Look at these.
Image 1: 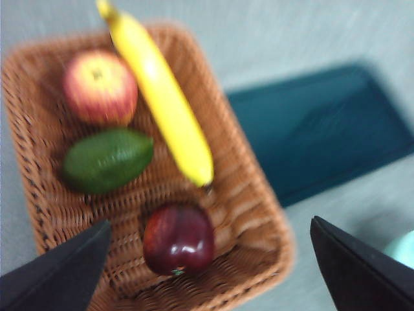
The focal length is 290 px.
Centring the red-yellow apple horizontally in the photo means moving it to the right.
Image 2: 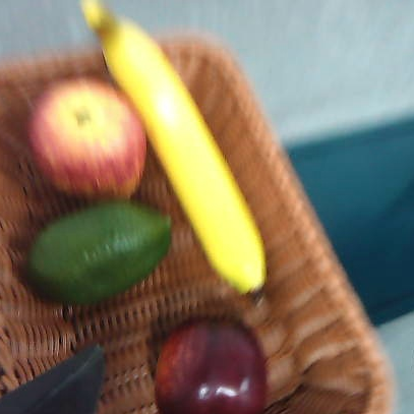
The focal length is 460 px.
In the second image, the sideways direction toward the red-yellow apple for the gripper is left.
